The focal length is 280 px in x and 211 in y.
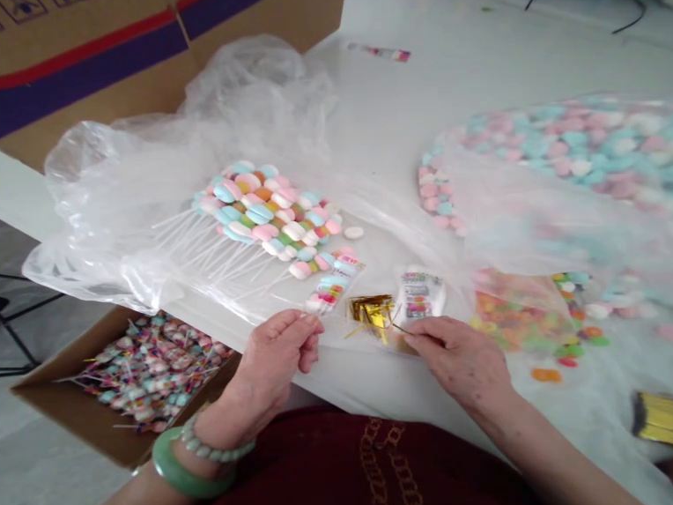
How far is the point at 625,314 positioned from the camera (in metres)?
0.365

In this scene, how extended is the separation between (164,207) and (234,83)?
24.6cm

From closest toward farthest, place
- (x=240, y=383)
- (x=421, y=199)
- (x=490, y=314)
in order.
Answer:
(x=240, y=383) < (x=490, y=314) < (x=421, y=199)

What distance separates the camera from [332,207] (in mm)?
401

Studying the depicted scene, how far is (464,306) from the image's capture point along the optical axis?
356 mm

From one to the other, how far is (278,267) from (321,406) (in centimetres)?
22.3

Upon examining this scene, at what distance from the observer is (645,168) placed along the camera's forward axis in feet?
1.160

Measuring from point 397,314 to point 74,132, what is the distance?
0.454 m

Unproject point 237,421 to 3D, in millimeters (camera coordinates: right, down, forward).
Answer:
(-77, 173, 206)

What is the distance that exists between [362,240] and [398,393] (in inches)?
9.94

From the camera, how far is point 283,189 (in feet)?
1.052

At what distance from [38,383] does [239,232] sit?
638 millimetres

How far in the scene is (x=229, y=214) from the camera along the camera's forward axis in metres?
0.326

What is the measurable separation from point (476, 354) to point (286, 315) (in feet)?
0.589

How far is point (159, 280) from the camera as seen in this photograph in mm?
291

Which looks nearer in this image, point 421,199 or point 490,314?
point 490,314

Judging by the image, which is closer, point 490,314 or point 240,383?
point 240,383

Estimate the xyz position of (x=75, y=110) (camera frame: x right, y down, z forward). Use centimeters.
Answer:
(-31.9, -23.0, 34.8)

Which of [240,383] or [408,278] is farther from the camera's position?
[408,278]

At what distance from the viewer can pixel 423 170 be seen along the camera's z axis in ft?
1.448

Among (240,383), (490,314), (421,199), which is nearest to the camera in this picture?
(240,383)

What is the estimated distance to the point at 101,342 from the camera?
1.933 feet

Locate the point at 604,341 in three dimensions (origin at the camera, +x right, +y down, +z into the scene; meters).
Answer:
(0.318, 0.142, 0.341)
